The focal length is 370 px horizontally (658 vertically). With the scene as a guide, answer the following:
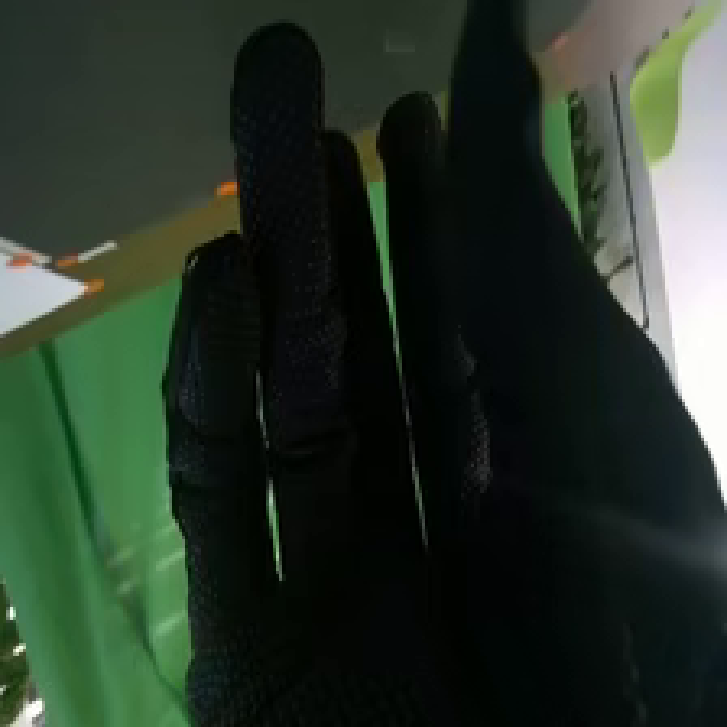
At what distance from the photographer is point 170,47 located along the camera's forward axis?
6.45 inches

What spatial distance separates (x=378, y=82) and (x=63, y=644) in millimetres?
1335

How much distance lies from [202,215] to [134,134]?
4.51 inches

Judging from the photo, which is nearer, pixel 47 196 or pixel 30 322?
pixel 47 196

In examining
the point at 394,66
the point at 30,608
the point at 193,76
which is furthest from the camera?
the point at 30,608

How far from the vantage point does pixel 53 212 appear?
21.3 cm

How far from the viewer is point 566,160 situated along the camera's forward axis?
1182 mm

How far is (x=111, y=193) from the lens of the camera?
226 mm

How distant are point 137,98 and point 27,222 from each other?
0.09 metres

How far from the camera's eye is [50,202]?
0.20 m

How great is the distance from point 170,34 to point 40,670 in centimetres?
136.4

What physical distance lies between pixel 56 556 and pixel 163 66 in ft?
4.19

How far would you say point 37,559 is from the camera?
3.453 ft

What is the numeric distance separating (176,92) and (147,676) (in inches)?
49.96

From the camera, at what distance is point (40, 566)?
3.458 ft

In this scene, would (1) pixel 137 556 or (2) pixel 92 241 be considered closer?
(2) pixel 92 241

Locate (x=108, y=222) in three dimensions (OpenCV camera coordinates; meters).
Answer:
(-0.177, -0.054, 0.250)

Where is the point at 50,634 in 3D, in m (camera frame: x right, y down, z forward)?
(-0.920, 0.447, 1.057)

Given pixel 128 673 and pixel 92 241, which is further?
pixel 128 673

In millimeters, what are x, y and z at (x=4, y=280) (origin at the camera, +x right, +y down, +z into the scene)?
(-242, -30, 243)

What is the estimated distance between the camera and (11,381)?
1.05m

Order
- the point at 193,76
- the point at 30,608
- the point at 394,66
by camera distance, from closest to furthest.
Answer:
1. the point at 193,76
2. the point at 394,66
3. the point at 30,608

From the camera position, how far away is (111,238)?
0.881ft
